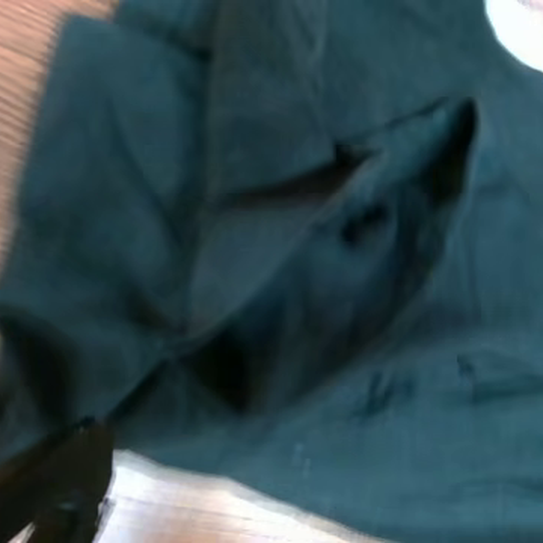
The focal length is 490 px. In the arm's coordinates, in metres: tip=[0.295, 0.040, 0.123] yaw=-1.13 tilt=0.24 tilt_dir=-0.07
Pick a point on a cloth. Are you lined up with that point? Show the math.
Cloth: pixel (355, 278)
Going straight down, the gripper lands at: (301, 279)
Error right in the picture ≈ 0.024 m
Error up in the picture ≈ 0.000 m
Picture right, in the arm's axes = (cos(yaw), sin(yaw)) = (cos(-1.13), sin(-1.13)) = (0.427, -0.904)
Picture up, in the arm's axes = (-sin(yaw), cos(yaw)) = (0.904, 0.427)
Move = error right × picture right + error up × picture up = 0.024 × (0.427, -0.904) + 0.000 × (0.904, 0.427) = (0.010, -0.022) m
Goal = tip + move = (0.295, 0.040) + (0.010, -0.022) = (0.305, 0.018) m
Distance to move = √(0.010² + (-0.022)²) = 0.024 m
Lined up (within 0.02 m)? 0.024 ≥ 0.02, so no
